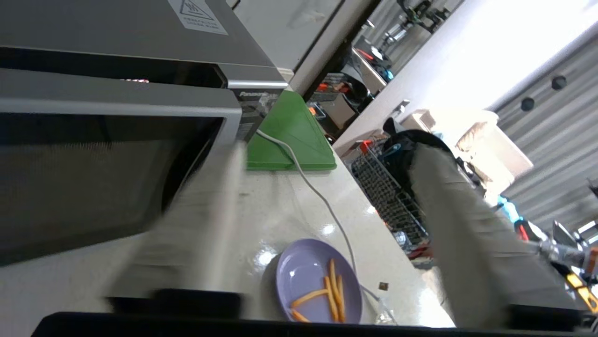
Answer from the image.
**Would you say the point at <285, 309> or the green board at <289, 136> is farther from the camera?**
the green board at <289, 136>

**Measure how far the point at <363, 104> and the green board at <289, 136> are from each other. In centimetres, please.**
111.5 centimeters

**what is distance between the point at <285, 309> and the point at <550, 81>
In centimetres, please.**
360.4 centimeters

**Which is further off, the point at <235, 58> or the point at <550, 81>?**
the point at <550, 81>

